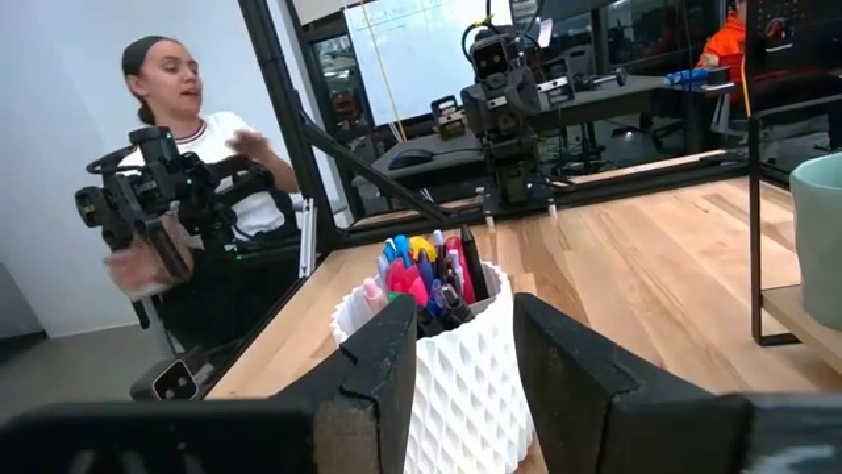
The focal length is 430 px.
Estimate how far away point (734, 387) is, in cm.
30.3
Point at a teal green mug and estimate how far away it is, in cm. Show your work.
Pixel: (811, 229)
Opposite edges: (815, 158), (815, 319)
Size in the image = 319 - 158 = 161 px
True size ≈ 10.7 cm
Depth = focal length · true size / size in the image = 430 · 10.7 / 161 = 28.6 cm
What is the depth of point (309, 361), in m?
0.468
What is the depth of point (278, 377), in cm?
45.5
